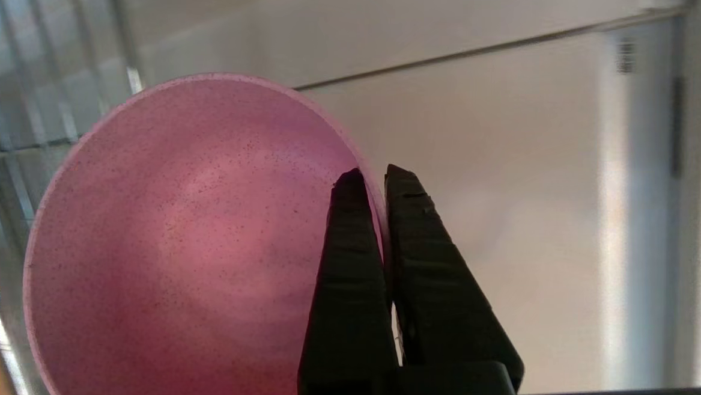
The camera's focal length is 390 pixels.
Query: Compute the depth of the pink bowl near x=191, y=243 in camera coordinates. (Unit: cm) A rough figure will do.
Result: 17 centimetres
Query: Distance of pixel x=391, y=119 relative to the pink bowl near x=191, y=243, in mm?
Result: 128 millimetres
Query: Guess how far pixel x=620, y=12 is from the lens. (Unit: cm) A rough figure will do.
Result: 16 centimetres
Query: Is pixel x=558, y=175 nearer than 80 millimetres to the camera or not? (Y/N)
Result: N
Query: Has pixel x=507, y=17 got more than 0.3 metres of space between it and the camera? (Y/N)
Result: N
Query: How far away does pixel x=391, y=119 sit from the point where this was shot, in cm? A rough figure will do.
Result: 23 centimetres
